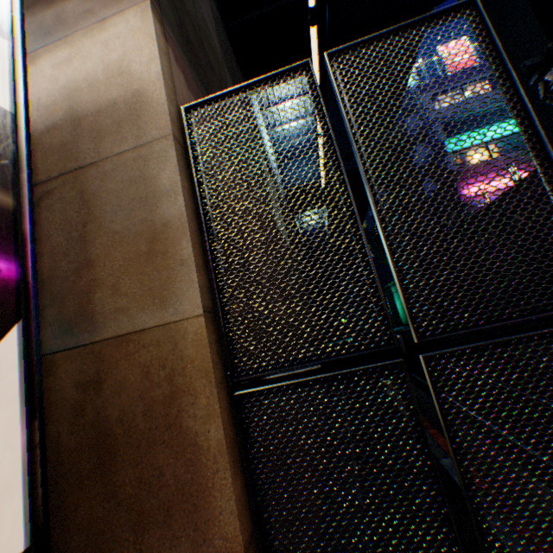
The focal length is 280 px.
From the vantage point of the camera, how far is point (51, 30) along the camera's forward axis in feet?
9.15

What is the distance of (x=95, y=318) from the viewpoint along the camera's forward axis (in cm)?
216

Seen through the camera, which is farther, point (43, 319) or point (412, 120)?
point (412, 120)

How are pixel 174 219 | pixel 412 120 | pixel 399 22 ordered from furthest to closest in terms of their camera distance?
1. pixel 412 120
2. pixel 399 22
3. pixel 174 219

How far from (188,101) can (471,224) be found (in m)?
19.3

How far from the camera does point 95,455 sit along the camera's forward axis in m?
1.98

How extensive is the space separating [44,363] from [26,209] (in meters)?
1.42

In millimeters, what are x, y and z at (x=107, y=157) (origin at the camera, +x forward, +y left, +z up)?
(2389, 1459, 1026)

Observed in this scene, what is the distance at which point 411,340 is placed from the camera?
26.0 meters

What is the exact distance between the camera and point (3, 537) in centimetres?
108

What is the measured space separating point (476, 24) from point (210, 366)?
3.23 metres

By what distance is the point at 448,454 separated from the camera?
5047mm

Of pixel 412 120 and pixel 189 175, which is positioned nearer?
pixel 189 175

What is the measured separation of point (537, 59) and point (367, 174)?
16.9ft

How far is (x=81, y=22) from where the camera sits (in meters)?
2.72

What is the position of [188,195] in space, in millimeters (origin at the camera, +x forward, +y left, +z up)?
(2289, 726, 669)

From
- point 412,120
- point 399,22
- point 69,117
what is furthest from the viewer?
point 412,120

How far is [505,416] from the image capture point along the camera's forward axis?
339 inches

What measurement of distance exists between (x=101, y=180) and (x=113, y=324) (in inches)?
48.8

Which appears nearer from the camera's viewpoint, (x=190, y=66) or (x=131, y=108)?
(x=131, y=108)

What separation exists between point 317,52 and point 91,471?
5.37 m

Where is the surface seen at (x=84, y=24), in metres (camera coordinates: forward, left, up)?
(2.71, 1.88, 2.47)

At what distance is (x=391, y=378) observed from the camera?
1.81 meters
